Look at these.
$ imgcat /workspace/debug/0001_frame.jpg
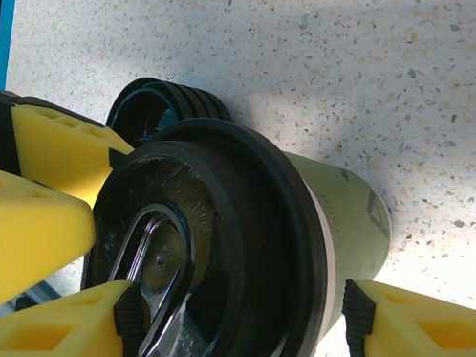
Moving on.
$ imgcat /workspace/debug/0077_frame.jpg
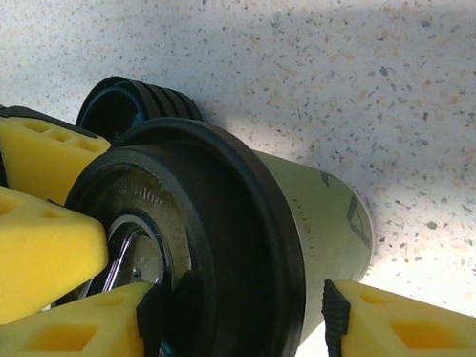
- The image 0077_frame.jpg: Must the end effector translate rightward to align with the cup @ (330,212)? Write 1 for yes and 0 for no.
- 1
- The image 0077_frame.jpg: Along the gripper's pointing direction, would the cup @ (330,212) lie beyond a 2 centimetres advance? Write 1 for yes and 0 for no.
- 1
